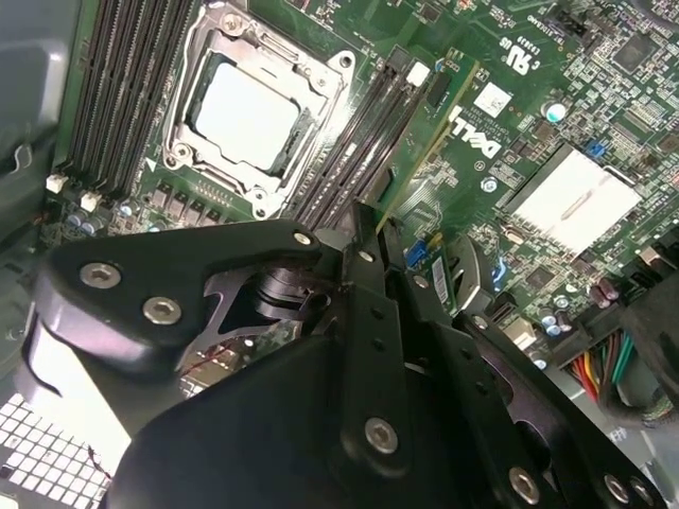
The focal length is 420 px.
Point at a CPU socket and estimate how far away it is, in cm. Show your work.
Position in the image: (256, 105)
Endpoints: (221, 185), (280, 35)
Apparent span = √((280 - 221)² + (185 - 35)²) = 161 px
Physical span ≈ 8.2 cm
Distance = focal length × physical span / apparent span = 420 × 8.2 / 161 = 21.4 cm
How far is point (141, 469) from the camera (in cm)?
5.1
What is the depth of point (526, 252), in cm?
23.2
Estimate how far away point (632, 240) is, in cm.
22.0
